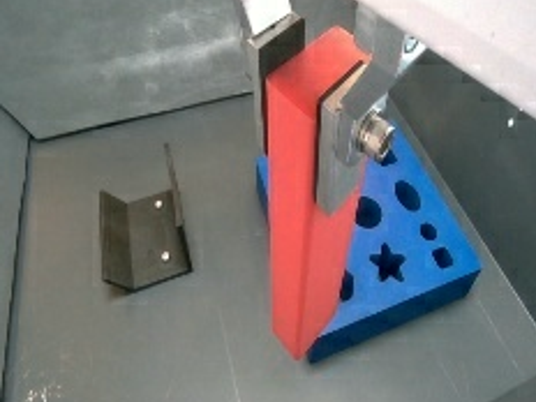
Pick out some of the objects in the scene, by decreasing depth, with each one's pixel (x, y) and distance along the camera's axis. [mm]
black metal bracket: [144, 243], 502 mm
blue shape sorter board: [410, 257], 449 mm

